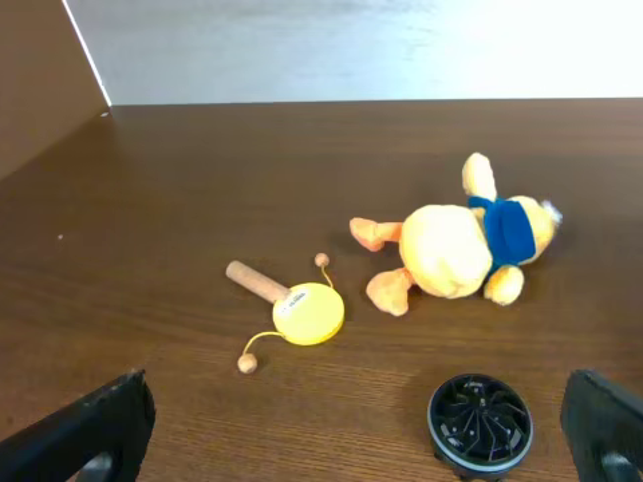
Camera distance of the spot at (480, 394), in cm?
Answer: 22.2 cm
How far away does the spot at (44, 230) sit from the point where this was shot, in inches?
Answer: 18.2 in
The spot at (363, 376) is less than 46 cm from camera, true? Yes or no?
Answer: yes
